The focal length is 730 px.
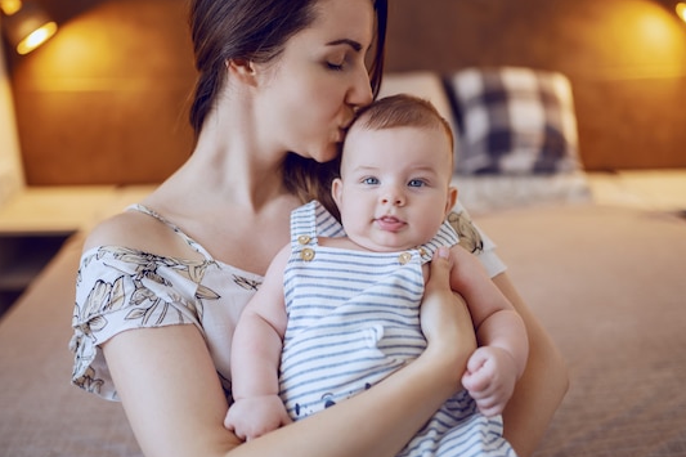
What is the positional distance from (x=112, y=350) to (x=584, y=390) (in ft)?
3.54

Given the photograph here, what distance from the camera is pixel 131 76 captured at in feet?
9.30

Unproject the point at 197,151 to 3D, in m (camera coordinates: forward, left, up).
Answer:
(1.28, 0.26, 0.14)

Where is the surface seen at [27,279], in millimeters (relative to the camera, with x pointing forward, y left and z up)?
(2619, 1135, -185)

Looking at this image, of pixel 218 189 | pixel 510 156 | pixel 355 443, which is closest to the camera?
pixel 355 443

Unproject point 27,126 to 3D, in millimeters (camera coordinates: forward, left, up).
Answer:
(2863, 1243, 401)

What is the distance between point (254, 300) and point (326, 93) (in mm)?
336

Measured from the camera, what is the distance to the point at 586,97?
3.02 metres

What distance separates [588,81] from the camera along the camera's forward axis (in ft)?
9.84

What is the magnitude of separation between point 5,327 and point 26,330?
70 millimetres

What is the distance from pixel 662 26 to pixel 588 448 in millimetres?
2171

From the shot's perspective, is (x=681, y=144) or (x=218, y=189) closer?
(x=218, y=189)

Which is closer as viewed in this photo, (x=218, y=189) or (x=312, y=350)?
(x=312, y=350)

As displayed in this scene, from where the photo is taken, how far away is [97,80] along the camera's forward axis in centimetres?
282

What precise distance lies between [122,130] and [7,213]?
54cm

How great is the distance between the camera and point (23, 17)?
8.44 ft

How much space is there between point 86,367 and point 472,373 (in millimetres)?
557

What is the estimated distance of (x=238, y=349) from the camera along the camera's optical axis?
38.6 inches

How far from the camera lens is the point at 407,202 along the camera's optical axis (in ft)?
3.41

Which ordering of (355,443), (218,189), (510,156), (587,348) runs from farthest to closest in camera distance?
(510,156)
(587,348)
(218,189)
(355,443)

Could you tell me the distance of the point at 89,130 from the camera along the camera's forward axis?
2876 millimetres

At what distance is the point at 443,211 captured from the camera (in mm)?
1072

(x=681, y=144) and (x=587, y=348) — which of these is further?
(x=681, y=144)
